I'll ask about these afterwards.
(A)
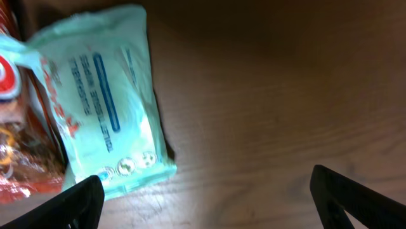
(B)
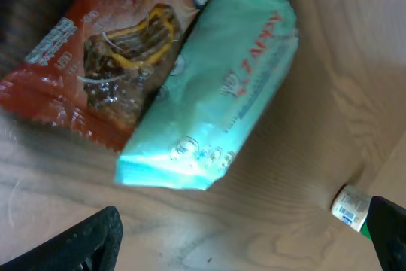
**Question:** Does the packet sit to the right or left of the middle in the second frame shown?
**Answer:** Left

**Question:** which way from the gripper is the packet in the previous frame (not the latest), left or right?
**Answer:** Left

